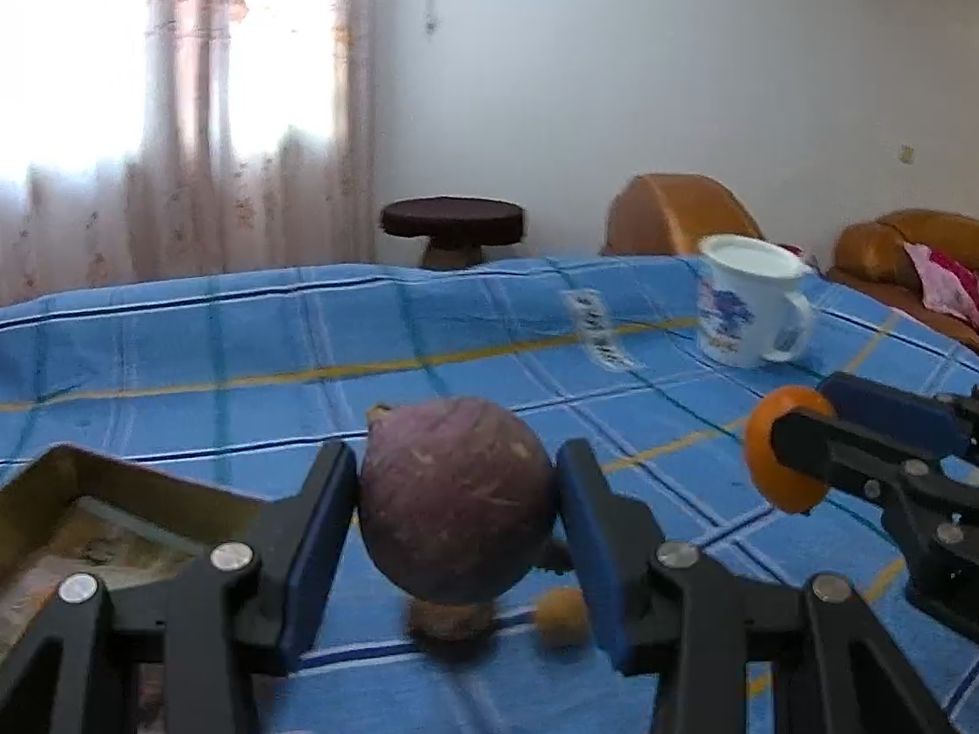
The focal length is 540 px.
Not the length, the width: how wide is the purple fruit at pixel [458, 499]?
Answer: 1.6 inches
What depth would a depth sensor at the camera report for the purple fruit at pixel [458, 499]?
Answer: 3.8 inches
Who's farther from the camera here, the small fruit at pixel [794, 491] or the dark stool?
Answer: the dark stool
